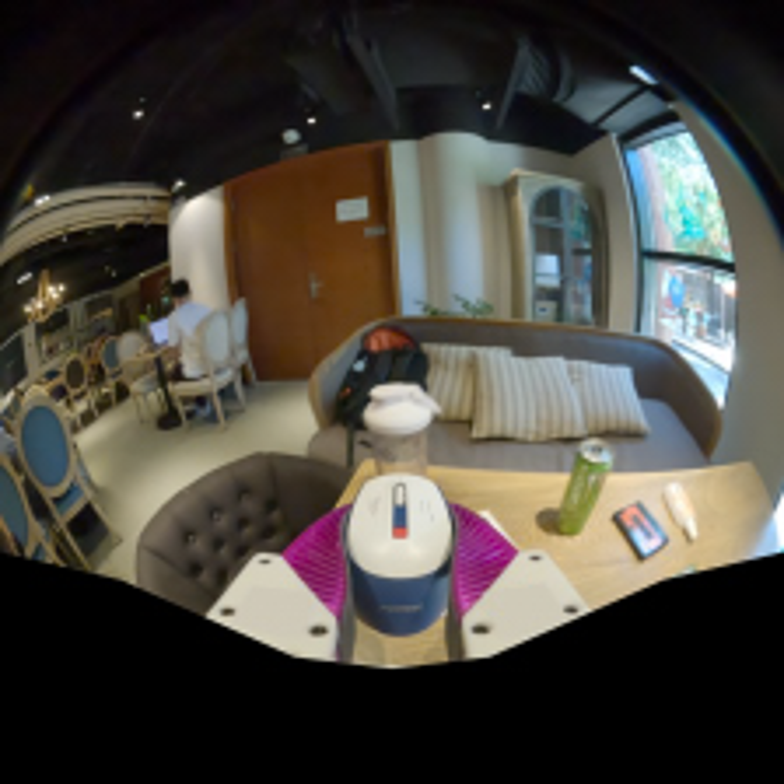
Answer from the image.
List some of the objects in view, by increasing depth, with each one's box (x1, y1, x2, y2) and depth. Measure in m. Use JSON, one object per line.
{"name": "green beverage can", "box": [556, 438, 612, 536], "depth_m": 0.339}
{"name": "clear plastic blender cup", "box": [364, 385, 441, 476], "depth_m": 0.407}
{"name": "brown tufted leather armchair", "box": [136, 452, 350, 612], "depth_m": 0.505}
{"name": "striped pillow", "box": [567, 360, 651, 434], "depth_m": 1.058}
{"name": "striped pillow", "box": [472, 354, 588, 441], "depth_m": 1.133}
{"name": "striped pillow", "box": [424, 343, 511, 420], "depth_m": 1.367}
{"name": "black backpack", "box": [336, 326, 427, 466], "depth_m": 1.449}
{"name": "glass display cabinet", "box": [504, 172, 609, 326], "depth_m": 2.015}
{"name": "blue upholstered chair", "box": [168, 312, 245, 427], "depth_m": 2.279}
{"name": "blue upholstered chair", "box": [228, 298, 259, 385], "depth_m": 2.774}
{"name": "brown wooden door", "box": [228, 144, 396, 378], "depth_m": 3.004}

